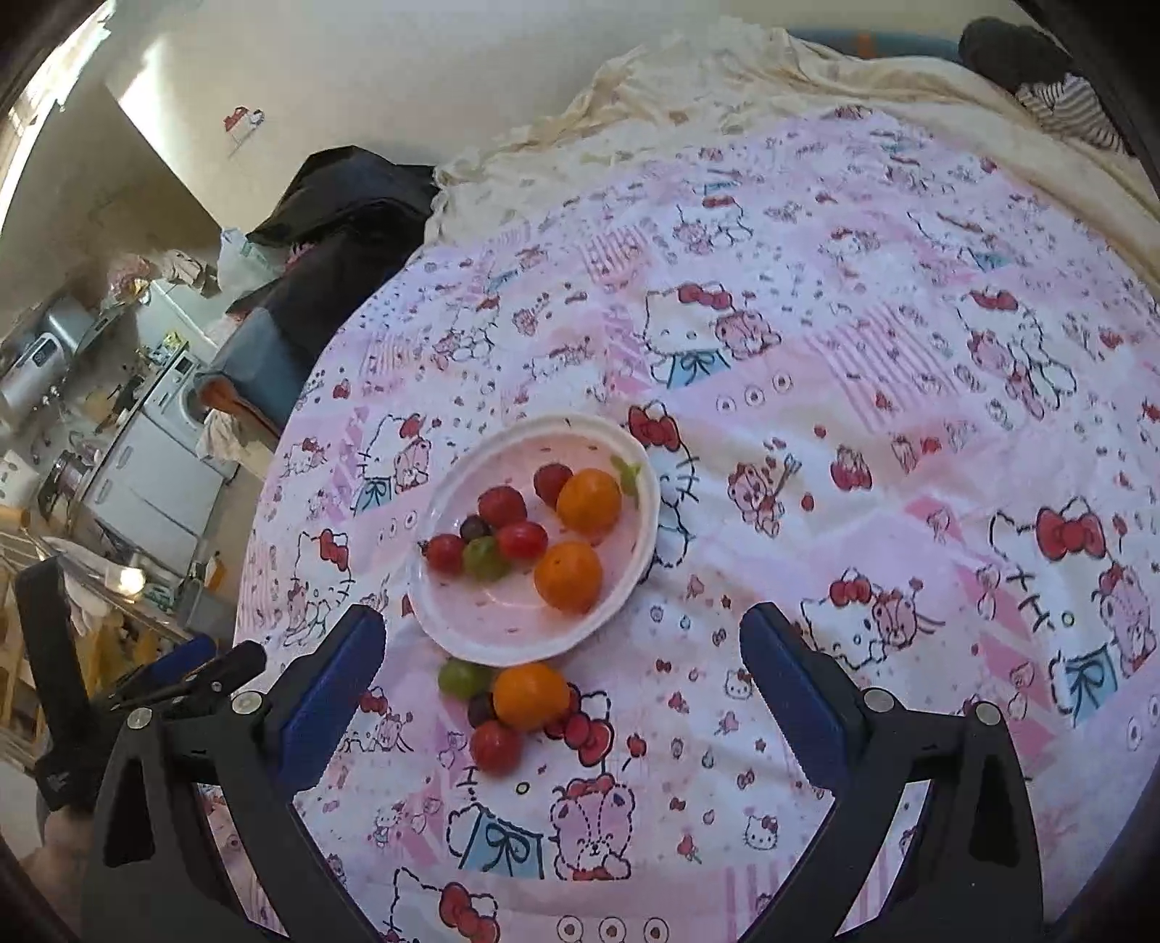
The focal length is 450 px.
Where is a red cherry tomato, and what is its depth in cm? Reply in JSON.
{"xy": [521, 542], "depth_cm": 30.3}
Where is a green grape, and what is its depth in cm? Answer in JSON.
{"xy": [485, 561], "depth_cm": 31.0}
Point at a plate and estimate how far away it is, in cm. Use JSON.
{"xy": [501, 623], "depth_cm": 29.5}
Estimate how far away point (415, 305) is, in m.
0.649
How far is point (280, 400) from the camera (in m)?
0.568
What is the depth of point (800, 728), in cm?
7.0
